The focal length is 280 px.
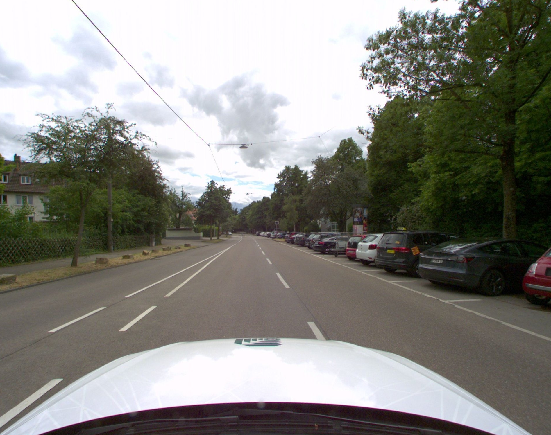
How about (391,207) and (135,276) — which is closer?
(135,276)

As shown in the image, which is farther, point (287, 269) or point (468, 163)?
point (468, 163)

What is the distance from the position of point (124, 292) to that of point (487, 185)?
2294 cm

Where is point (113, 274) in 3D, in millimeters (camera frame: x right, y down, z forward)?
(-6328, 2190, 10416)

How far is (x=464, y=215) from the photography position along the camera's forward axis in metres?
21.3

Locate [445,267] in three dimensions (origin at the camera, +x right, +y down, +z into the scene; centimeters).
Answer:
(436, 128, 763)

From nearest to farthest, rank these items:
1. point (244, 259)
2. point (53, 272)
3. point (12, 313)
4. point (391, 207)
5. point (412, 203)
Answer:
point (12, 313) < point (53, 272) < point (244, 259) < point (412, 203) < point (391, 207)

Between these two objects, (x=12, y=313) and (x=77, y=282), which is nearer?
(x=12, y=313)

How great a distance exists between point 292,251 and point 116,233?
46.8 ft

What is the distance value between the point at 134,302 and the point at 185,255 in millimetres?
13578

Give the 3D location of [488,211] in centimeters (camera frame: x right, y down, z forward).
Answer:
(1397, -35, 1986)

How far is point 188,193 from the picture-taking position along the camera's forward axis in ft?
177

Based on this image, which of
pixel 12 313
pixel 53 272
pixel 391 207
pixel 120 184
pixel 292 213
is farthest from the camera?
pixel 292 213

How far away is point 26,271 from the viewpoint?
10.1 metres

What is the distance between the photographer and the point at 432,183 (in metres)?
19.1

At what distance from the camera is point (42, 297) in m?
6.58

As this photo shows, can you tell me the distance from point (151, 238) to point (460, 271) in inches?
1027

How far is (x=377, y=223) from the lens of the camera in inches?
1467

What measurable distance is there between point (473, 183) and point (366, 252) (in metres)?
9.82

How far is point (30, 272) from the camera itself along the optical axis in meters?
9.56

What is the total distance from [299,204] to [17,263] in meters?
48.1

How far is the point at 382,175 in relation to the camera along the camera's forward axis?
107 ft

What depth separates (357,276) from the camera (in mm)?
9898
